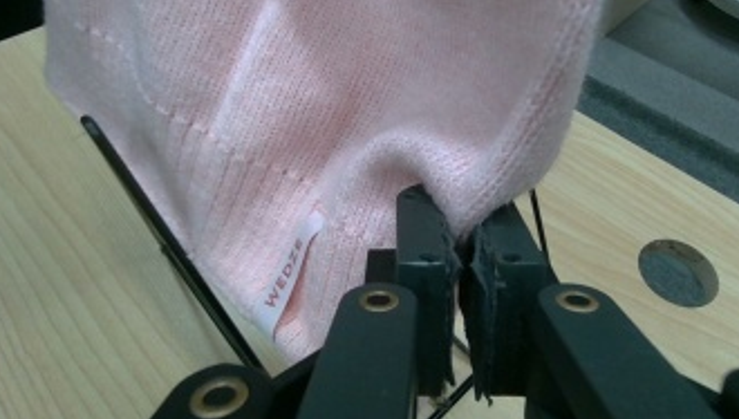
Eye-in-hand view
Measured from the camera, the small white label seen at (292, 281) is 17.0 cm away.
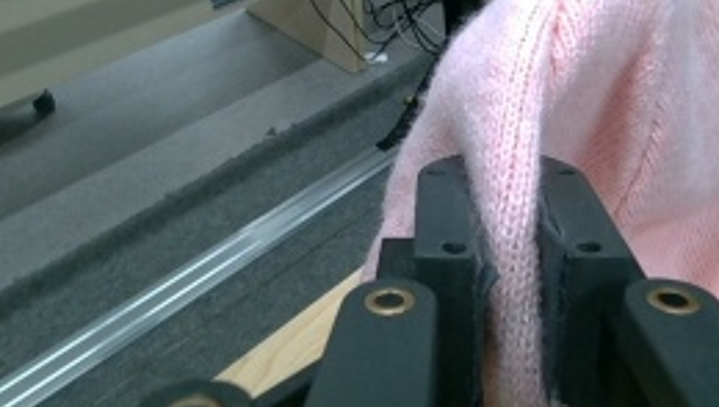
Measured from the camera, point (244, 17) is 198.8 cm away.
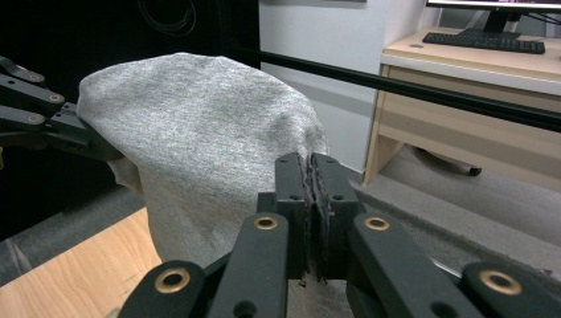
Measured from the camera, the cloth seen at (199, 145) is 13.5 cm away.
